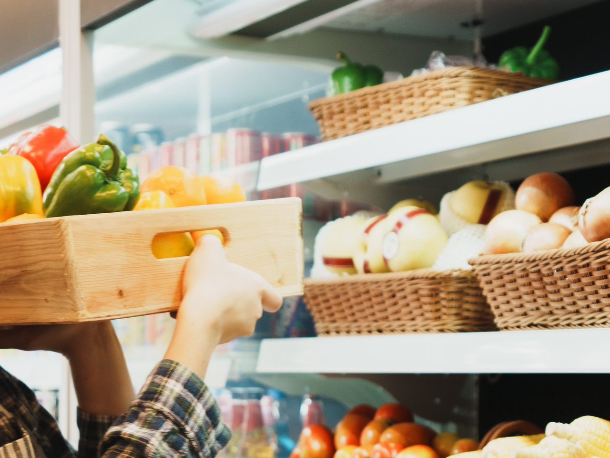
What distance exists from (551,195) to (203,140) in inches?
36.3

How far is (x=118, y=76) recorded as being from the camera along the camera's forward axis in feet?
8.65

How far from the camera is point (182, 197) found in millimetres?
1502

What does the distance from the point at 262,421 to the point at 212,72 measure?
0.77 meters

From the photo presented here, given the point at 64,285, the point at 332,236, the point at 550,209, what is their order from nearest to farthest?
1. the point at 64,285
2. the point at 550,209
3. the point at 332,236

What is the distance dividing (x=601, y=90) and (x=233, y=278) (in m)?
0.61

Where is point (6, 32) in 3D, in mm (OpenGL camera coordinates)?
(-679, 446, -2819)

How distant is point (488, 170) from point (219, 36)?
632mm

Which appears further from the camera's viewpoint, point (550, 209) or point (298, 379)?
point (298, 379)

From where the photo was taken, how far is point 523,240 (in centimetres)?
190

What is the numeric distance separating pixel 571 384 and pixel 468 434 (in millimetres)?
320

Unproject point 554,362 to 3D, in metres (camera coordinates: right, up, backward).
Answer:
(0.35, -0.19, -1.72)

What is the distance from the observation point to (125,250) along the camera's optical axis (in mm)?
1306

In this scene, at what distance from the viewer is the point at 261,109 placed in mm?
2860

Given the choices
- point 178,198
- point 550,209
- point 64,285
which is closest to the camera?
point 64,285

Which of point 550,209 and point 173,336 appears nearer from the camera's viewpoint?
point 173,336

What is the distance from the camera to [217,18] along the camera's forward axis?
249 centimetres

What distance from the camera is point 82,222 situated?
1.25 meters

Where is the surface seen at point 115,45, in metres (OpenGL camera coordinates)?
(-0.39, 0.38, -2.57)

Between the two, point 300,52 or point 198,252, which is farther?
point 300,52

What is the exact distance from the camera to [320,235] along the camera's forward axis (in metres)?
2.43

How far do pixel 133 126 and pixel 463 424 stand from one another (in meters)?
0.99

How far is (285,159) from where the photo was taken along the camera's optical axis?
234 cm
